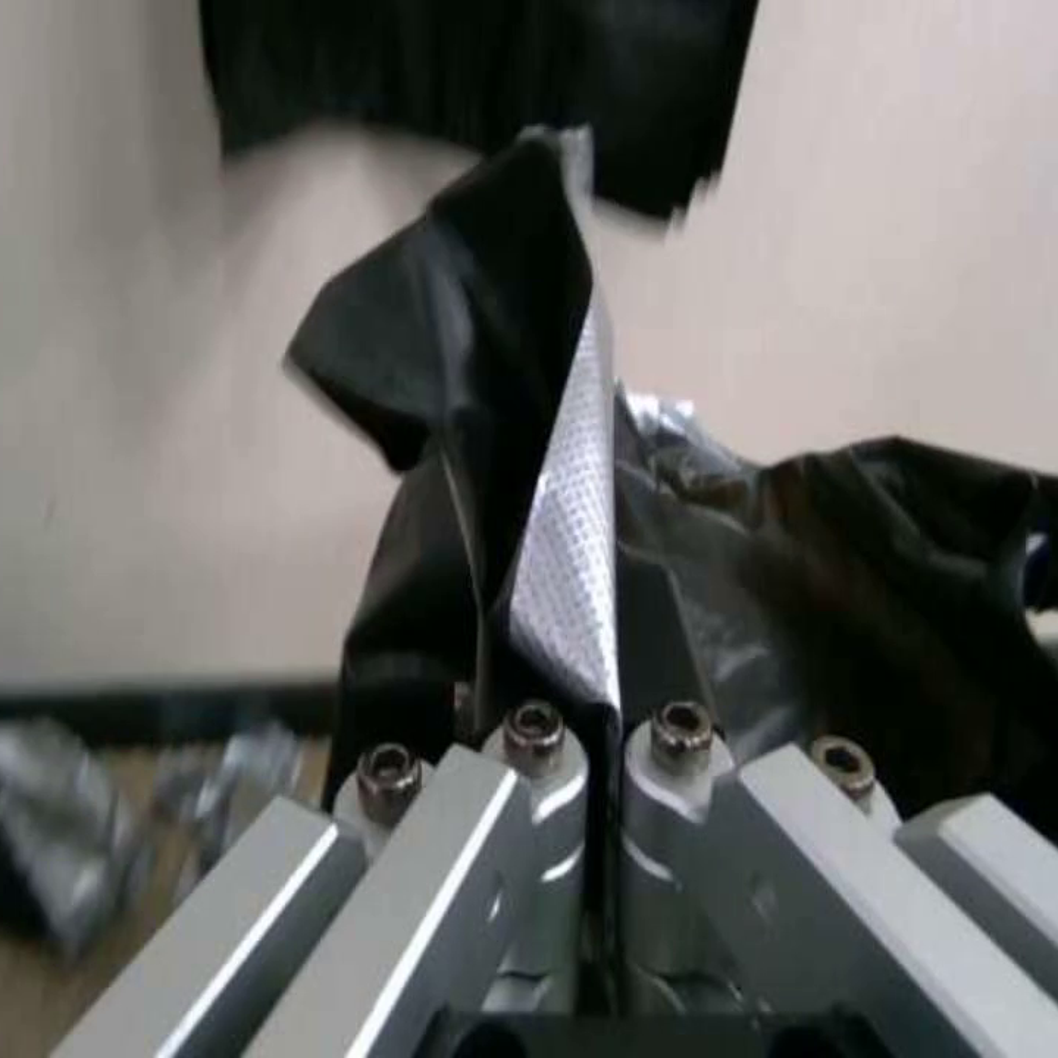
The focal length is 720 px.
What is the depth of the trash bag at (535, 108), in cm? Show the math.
Actual span ≈ 24.3 cm
Edges: (218, 108), (732, 108)
Span in pixels = 732 − 218 = 514 px
Depth = focal length × actual span ÷ span in pixels = 720 × 24.3 ÷ 514 = 34.0 cm
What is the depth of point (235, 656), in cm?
55.8
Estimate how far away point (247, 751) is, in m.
0.569
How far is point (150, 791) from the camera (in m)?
0.533
